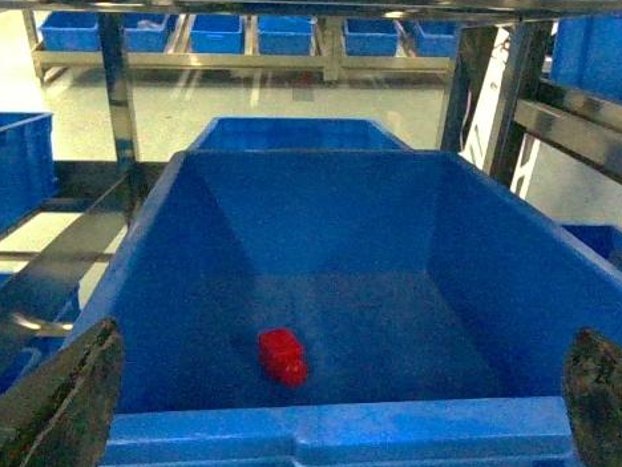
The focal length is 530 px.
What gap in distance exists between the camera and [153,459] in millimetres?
218

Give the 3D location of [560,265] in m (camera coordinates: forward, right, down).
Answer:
(0.421, 0.193, 0.025)

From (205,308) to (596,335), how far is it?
567 millimetres

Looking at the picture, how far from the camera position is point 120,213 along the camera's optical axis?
99.4cm

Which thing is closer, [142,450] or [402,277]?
[142,450]

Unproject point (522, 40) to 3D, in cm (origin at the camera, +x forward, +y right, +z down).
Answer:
(96.4, 38.3, -35.0)

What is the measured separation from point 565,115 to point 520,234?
50.1 cm

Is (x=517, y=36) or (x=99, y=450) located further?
(x=517, y=36)

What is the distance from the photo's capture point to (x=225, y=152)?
66.5 centimetres

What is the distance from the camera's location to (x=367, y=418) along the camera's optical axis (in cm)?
22.9

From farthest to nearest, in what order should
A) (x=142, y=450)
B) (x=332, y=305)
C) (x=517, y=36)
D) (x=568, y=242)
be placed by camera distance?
(x=517, y=36), (x=332, y=305), (x=568, y=242), (x=142, y=450)

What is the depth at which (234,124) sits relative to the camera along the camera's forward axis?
1.065 metres

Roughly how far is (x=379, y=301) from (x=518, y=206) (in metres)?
0.229

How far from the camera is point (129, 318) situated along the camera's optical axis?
1.131ft

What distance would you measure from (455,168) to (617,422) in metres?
0.588

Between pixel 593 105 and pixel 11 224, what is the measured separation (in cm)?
98.3

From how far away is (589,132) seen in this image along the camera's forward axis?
0.799 m

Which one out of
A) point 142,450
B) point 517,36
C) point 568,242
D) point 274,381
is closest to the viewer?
point 142,450

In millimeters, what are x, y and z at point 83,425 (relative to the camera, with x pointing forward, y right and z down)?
(83, -36, 30)

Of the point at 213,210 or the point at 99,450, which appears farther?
the point at 213,210

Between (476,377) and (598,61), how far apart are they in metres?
0.679

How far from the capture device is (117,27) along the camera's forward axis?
3.069ft

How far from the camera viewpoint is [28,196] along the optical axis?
0.966 m
